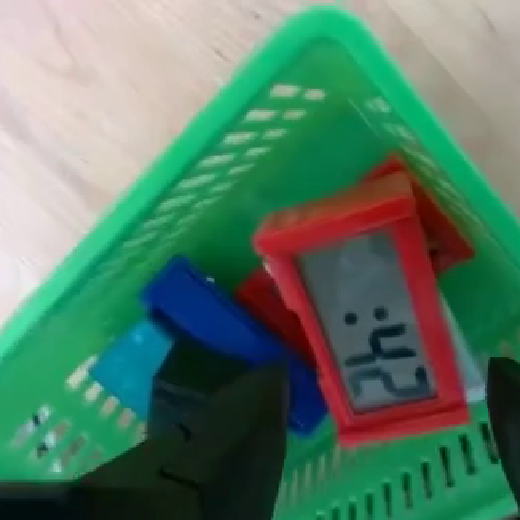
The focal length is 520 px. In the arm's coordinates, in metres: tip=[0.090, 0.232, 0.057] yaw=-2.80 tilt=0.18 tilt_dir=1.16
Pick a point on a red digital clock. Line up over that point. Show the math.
Red digital clock: at (367, 326)
Going straight down, the gripper lands at: (394, 319)
Offset right in the image ~ -0.006 m
Offset up in the image ~ -0.003 m
Image right, in the arm's axes = (cos(yaw), sin(yaw)) = (cos(-2.80), sin(-2.80)) = (-0.942, -0.335)
Image up, in the arm's axes = (-sin(yaw), cos(yaw)) = (0.335, -0.942)
Move = offset right * image right + offset up * image up = -0.006 * (-0.942, -0.335) + (-0.003) * (0.335, -0.942) = (0.005, 0.005) m
Goal = tip + move = (0.090, 0.232) + (0.005, 0.005) = (0.095, 0.237) m
Length of the move = sqrt(0.005**2 + 0.005**2) = 0.007 m
Lined up to begin with (within 0.02 m)? 0.007 < 0.02, so yes
